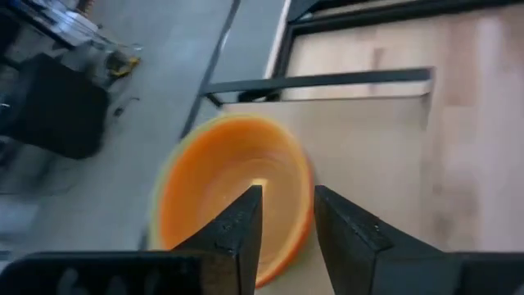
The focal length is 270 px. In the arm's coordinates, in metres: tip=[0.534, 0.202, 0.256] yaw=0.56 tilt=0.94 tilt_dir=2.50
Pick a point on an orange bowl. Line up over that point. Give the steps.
Orange bowl: at (241, 152)
Spot straight below the gripper: (369, 259)
Offset right in the image ≈ -0.064 m
Offset up in the image ≈ 0.066 m
Image right, in the arm's axes = (cos(yaw), sin(yaw)) = (cos(0.56), sin(0.56)) = (0.847, 0.531)
Image up, in the arm's axes = (-sin(yaw), cos(yaw)) = (-0.531, 0.847)
Move = offset right · image right + offset up · image up = -0.064 · (0.847, 0.531) + 0.066 · (-0.531, 0.847) = (-0.089, 0.022) m
New position = tip + move = (0.534, 0.202) + (-0.089, 0.022) = (0.445, 0.224) m
Distance to move = √((-0.089)² + 0.022²) = 0.092 m
Lined up to begin with (within 0.02 m)? 0.092 ≥ 0.02, so no
